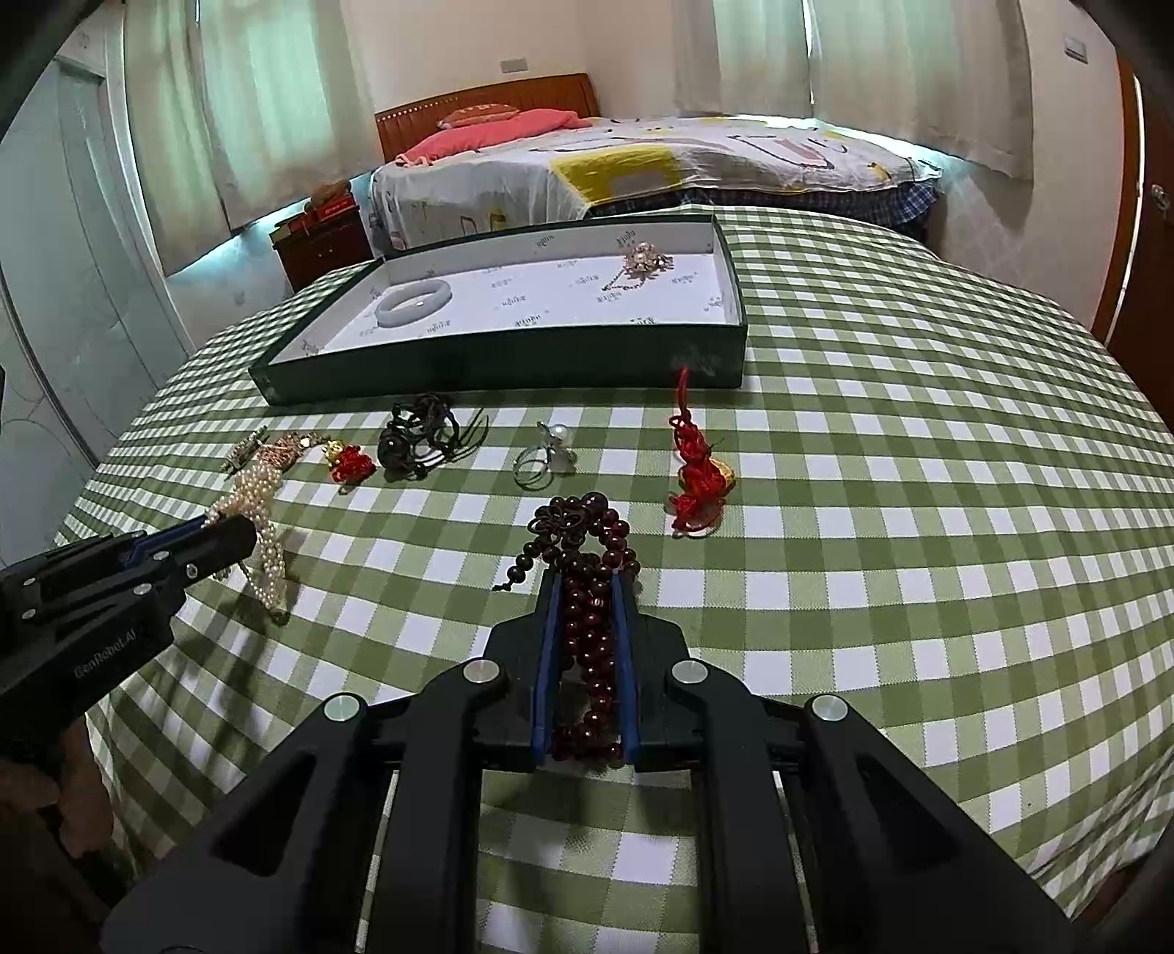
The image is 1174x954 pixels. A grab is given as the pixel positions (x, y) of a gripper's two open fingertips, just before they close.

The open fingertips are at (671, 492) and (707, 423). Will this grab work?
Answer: No

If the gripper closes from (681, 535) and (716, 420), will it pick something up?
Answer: No

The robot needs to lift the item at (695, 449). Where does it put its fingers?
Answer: [[643, 456], [741, 455]]

